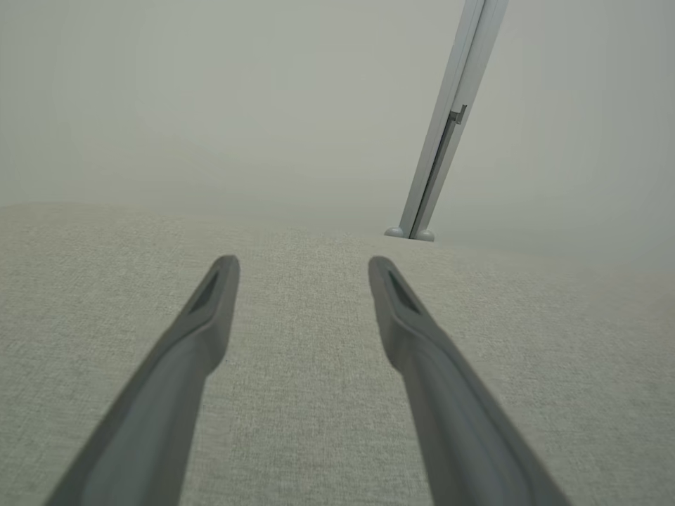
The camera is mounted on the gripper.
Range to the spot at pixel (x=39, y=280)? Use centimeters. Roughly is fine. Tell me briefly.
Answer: About 27 cm from the camera.
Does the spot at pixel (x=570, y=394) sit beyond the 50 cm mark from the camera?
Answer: No.
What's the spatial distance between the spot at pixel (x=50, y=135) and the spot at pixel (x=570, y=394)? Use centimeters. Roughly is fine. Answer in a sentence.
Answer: They're about 90 cm apart.
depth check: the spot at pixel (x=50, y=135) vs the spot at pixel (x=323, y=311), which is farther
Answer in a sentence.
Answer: My answer is the spot at pixel (x=50, y=135).
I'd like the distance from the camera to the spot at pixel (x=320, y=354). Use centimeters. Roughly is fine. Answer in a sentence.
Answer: That's 26 cm.
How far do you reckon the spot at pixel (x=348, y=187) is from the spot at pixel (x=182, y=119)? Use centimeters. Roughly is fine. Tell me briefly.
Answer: About 35 cm, straight-line.
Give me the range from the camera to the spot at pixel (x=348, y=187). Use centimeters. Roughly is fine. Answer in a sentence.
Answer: Its depth is about 72 cm.
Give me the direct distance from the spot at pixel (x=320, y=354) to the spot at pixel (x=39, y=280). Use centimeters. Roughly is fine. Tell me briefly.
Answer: Looks like 25 cm.
